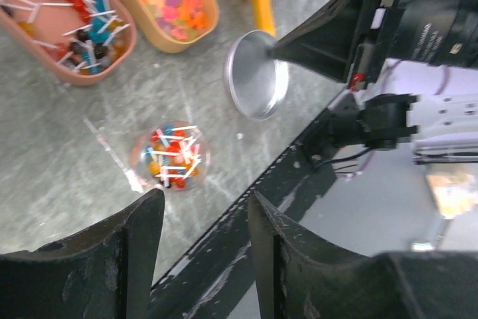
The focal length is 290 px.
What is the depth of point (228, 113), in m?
0.437
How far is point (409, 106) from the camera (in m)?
0.429
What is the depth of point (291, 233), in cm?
8.8
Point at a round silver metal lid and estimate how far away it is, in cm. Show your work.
Location: (257, 74)
Edge pixels: (238, 39), (274, 112)
Span in the image = √((274 - 238)² + (112 - 39)²) = 81 px
Real span ≈ 8.1 cm
Distance = focal length · real span / span in the image = 290 · 8.1 / 81 = 29.0 cm
